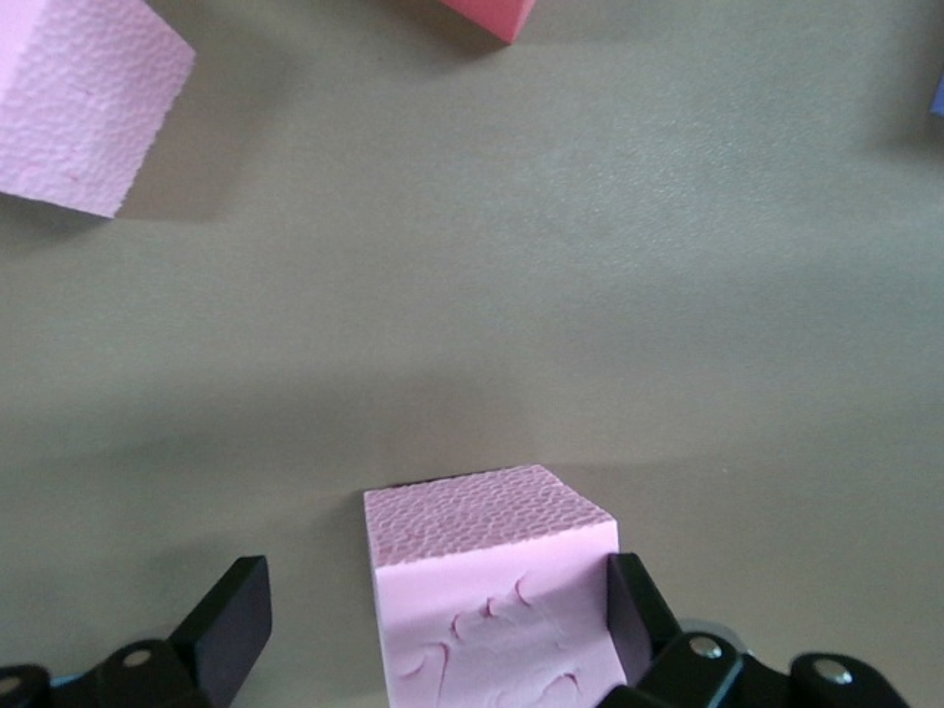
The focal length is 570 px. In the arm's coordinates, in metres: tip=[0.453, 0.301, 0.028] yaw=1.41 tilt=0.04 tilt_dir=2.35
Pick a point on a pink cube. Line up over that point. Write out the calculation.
Pink cube: pixel (494, 592)
Spot straight below the gripper: (437, 564)
Error right in the picture ≈ 0.014 m
Error up in the picture ≈ 0.004 m
Picture right, in the arm's axes = (cos(yaw), sin(yaw)) = (cos(1.41), sin(1.41)) = (0.160, 0.987)
Picture up, in the arm's axes = (-sin(yaw), cos(yaw)) = (-0.987, 0.160)
Move = error right * picture right + error up * picture up = 0.014 * (0.160, 0.987) + 0.004 * (-0.987, 0.160) = (-0.002, 0.014) m
Goal = tip + move = (0.453, 0.301) + (-0.002, 0.014) = (0.451, 0.315) m
Length of the move = sqrt((-0.002)^2 + 0.014^2) = 0.014 m
Already lined up (within 0.02 m)? 0.014 < 0.02, so yes
